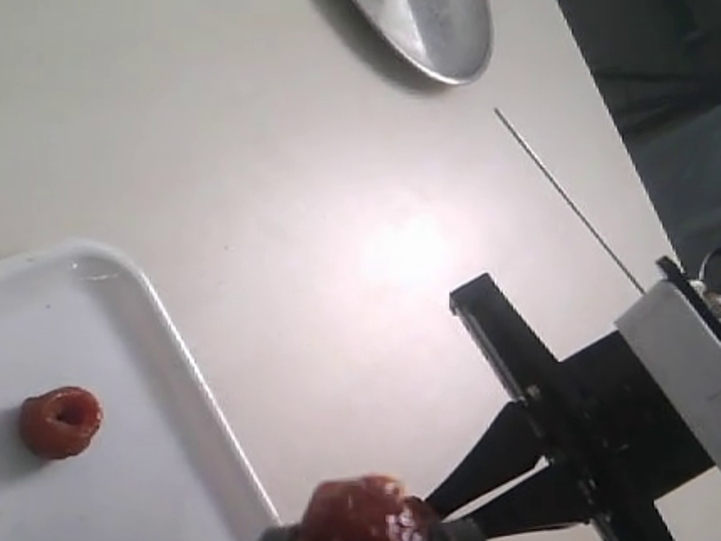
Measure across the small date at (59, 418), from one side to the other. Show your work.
Physical span ≈ 2.5 cm
Edges: (50, 390), (72, 455)
Apparent span = √((72 - 50)² + (455 - 390)²) = 69 px
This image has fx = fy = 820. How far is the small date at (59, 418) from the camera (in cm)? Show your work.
Distance from the camera = focal length · physical span / apparent span = 820 · 2.5 / 69 = 29.7 cm
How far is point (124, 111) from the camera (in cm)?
38.1
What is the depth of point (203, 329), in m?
0.381
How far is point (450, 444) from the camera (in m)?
0.496
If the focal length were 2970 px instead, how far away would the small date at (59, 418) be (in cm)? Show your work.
Distance from the camera = focal length · physical span / apparent span = 2970 · 2.5 / 69 = 107.6 cm
